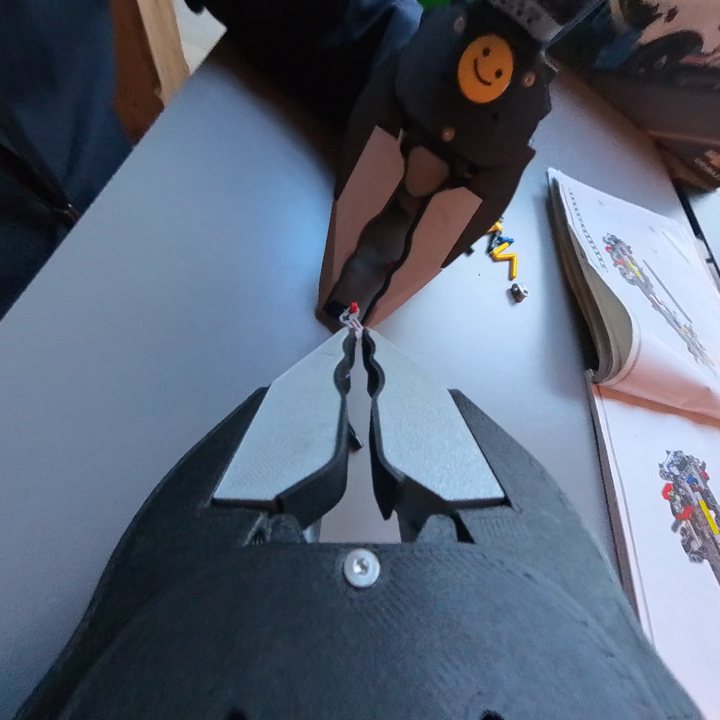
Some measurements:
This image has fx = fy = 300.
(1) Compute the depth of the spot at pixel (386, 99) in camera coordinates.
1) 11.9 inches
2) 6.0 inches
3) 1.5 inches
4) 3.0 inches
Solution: 2)
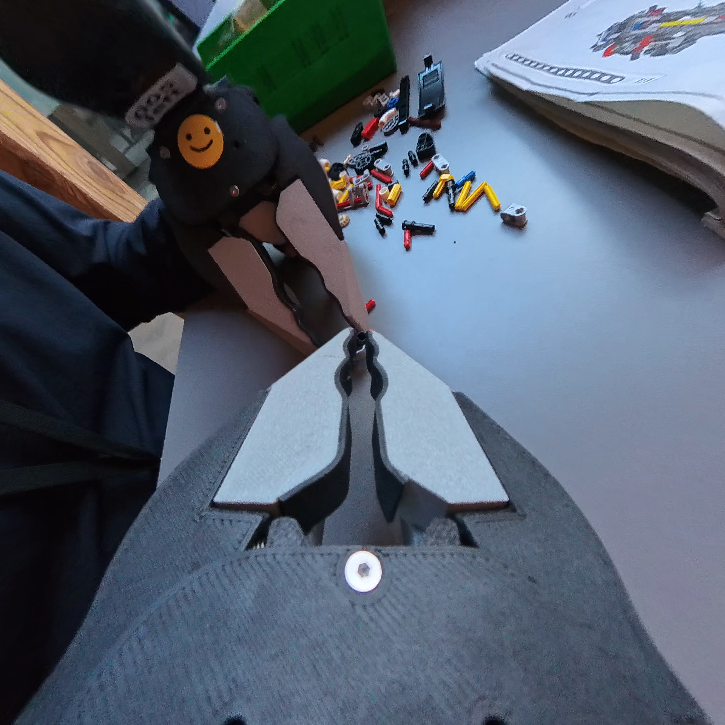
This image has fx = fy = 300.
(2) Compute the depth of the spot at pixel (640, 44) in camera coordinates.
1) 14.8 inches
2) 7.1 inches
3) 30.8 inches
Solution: 2)
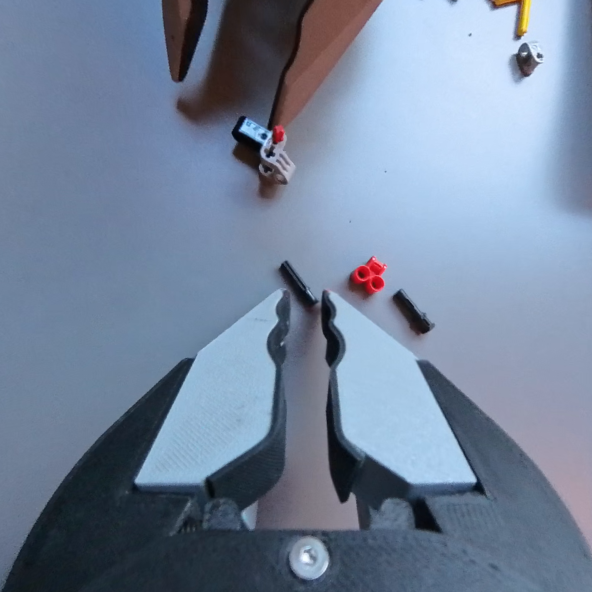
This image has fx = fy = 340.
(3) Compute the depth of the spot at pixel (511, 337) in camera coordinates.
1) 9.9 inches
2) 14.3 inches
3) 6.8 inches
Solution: 3)
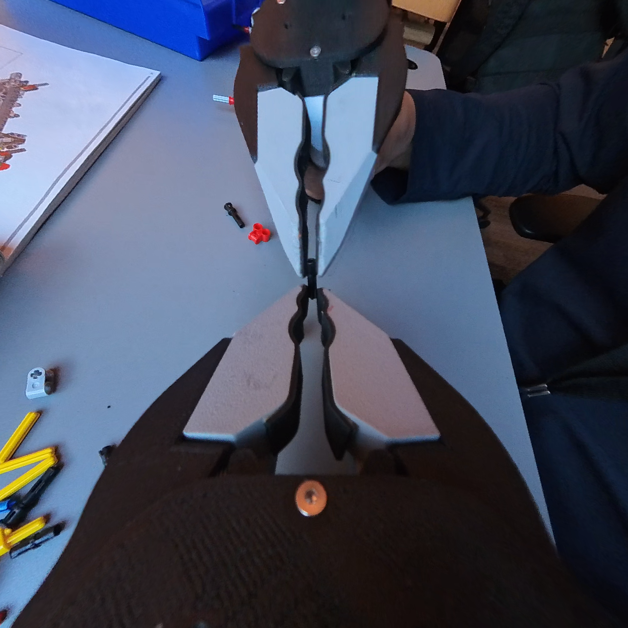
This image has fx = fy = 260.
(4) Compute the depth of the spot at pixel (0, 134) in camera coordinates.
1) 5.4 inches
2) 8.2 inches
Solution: 2)
